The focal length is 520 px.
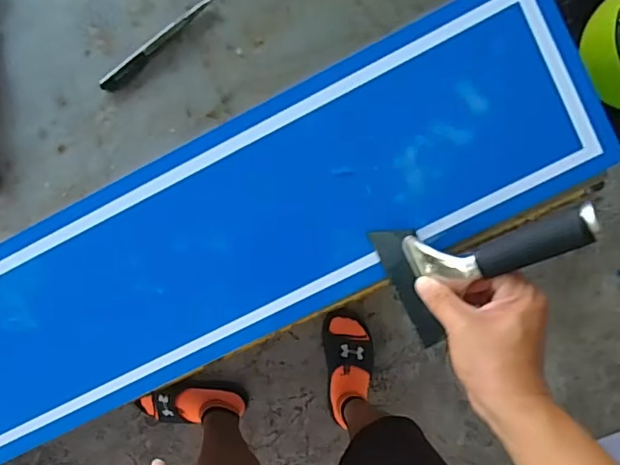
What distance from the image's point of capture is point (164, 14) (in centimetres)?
50.7

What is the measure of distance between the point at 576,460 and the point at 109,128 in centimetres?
48.0

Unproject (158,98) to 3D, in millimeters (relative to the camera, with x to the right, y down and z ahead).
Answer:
(-149, -127, 507)

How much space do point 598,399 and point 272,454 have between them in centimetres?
79.1

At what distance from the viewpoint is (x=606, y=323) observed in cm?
128.9

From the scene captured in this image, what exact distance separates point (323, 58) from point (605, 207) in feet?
3.310

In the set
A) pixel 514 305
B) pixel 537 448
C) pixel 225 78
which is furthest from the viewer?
pixel 225 78

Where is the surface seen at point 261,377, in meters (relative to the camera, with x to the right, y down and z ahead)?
(-0.122, 0.361, 1.249)

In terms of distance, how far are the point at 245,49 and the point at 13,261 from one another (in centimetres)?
31.0

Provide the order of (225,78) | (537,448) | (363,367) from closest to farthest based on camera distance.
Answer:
(537,448), (225,78), (363,367)

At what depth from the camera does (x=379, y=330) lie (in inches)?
50.10

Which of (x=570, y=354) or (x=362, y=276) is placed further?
(x=570, y=354)

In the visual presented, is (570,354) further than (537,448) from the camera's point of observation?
Yes

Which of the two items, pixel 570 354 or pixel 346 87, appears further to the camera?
pixel 570 354

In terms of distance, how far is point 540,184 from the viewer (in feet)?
1.731

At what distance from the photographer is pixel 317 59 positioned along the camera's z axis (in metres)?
0.521

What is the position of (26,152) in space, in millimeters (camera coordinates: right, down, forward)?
(-282, -79, 500)

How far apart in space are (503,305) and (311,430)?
94.6 centimetres

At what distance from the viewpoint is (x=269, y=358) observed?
125.4 cm

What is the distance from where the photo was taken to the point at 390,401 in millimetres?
1268

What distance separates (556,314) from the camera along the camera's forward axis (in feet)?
4.251

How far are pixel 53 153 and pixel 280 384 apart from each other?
89.6 cm

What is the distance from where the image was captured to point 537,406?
385 mm
